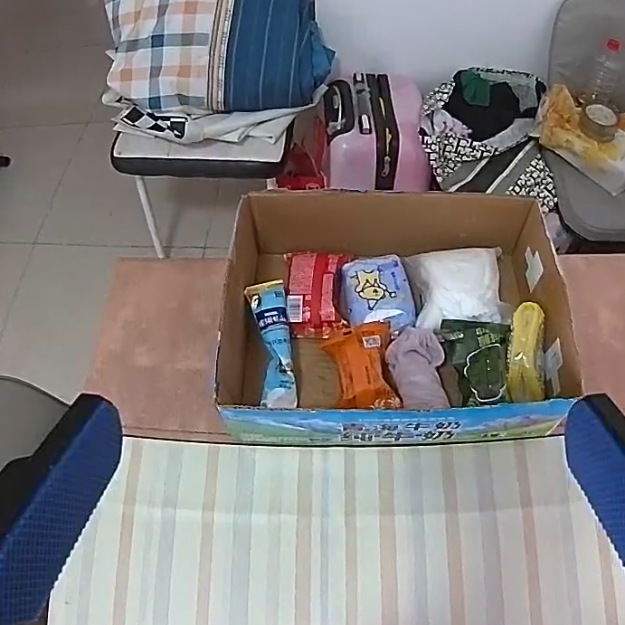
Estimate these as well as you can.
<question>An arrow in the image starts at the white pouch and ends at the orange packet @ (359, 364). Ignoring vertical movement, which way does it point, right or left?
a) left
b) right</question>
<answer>a) left</answer>
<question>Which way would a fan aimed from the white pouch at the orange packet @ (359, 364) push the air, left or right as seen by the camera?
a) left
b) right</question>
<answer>a) left</answer>
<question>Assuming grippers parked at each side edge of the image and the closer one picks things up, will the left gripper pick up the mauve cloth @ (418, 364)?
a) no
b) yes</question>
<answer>a) no</answer>
